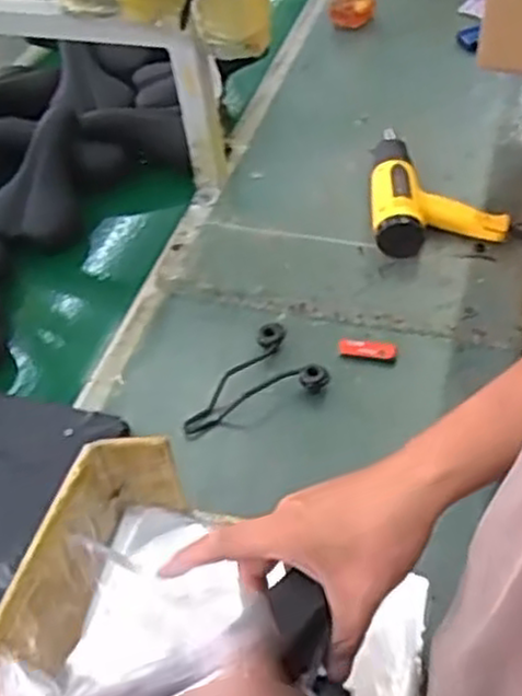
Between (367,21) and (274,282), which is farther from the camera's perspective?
(367,21)

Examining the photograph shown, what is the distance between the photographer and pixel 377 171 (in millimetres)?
1187

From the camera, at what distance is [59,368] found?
1582 mm

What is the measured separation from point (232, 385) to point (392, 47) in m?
0.89

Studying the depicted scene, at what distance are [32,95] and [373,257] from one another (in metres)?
0.77

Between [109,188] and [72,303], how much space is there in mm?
290

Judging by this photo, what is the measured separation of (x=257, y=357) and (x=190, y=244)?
26.3 cm

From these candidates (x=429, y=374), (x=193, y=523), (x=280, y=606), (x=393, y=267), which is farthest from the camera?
(x=393, y=267)

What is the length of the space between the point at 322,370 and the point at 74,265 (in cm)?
68.4

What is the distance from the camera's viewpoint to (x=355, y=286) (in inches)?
43.92

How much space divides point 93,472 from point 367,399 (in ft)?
1.30

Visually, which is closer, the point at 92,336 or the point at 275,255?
the point at 275,255

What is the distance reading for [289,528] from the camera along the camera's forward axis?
517mm

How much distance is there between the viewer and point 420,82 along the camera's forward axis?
1.42 metres

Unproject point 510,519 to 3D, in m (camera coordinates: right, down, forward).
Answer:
(0.120, 0.081, 0.387)

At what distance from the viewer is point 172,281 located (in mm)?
1155

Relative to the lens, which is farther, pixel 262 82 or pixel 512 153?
pixel 262 82

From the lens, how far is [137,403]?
1031mm

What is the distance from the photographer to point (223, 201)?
1271 mm

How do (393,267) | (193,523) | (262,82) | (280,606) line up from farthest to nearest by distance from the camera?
(262,82) → (393,267) → (193,523) → (280,606)

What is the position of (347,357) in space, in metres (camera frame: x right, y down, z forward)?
(0.113, 0.011, 1.036)

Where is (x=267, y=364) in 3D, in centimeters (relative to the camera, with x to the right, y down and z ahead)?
(0.9, 2.0, 102.8)

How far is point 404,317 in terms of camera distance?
42.34 inches
